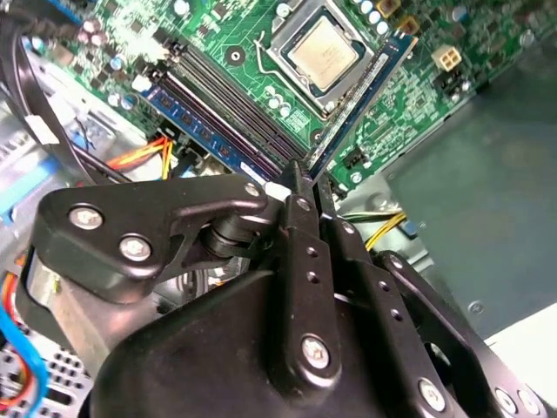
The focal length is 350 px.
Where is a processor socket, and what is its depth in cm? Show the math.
Position in the image: (318, 48)
Endpoints: (288, 76), (349, 23)
Size in the image = √((349 − 288)² + (76 − 23)²) = 81 px
Physical size ≈ 4.5 cm
Depth = focal length × physical size ÷ size in the image = 350 × 4.5 ÷ 81 = 19.4 cm
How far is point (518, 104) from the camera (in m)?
0.201
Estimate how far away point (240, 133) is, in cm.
23.3
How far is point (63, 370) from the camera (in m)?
0.215
